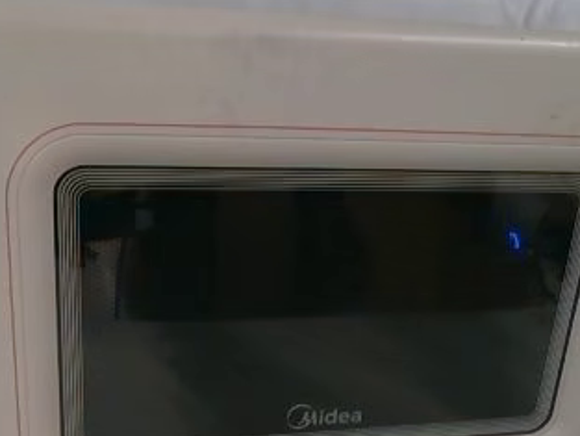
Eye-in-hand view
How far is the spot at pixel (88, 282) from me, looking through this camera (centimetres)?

26.8 cm

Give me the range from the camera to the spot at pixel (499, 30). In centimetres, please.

29.6 cm

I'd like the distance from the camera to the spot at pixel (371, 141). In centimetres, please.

28.2 cm

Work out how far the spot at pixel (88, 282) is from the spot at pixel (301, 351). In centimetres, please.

9.3 cm

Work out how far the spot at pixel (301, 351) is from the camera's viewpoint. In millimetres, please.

305 mm

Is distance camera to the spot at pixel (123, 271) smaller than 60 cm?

Yes

